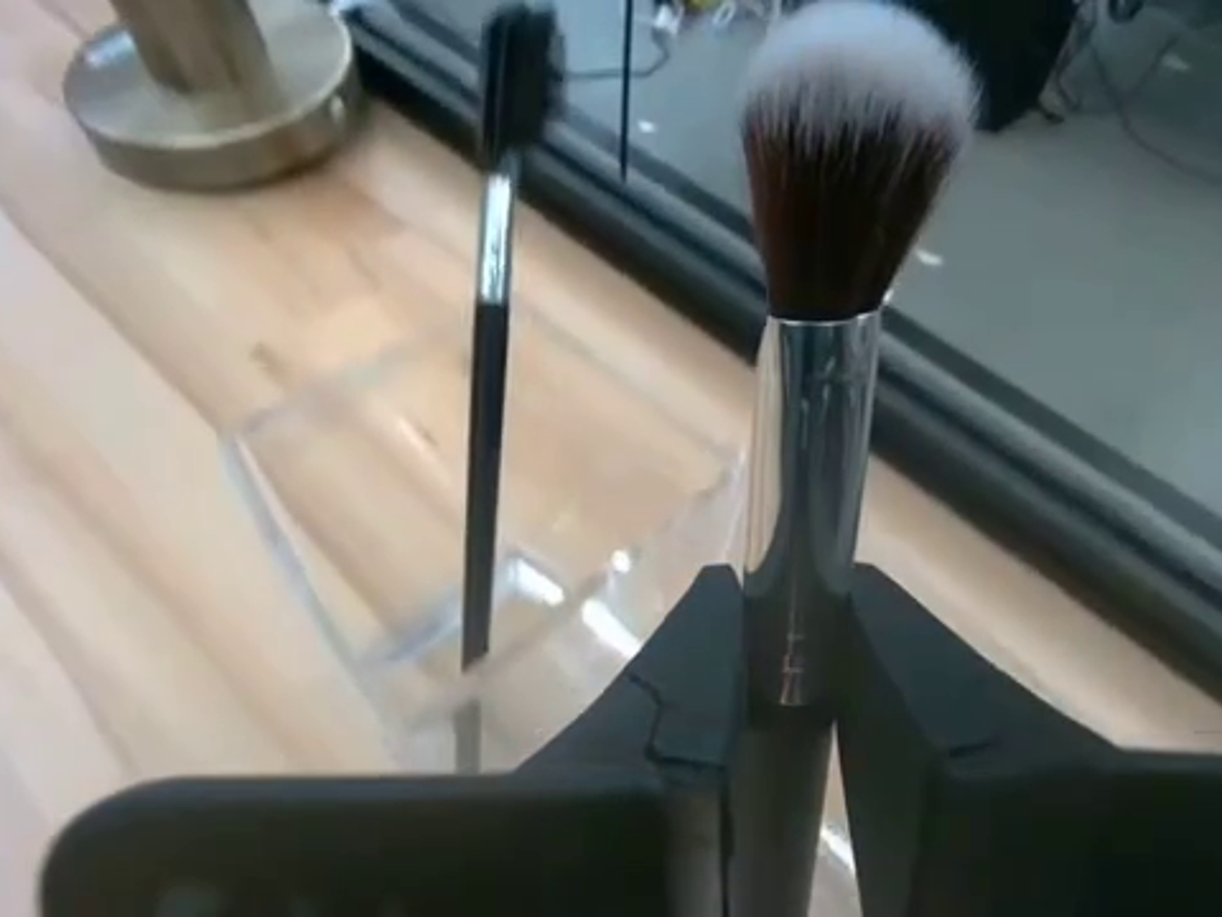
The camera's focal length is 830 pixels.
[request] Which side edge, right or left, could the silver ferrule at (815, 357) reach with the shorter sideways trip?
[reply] right
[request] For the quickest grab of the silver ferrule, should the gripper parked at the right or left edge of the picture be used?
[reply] right
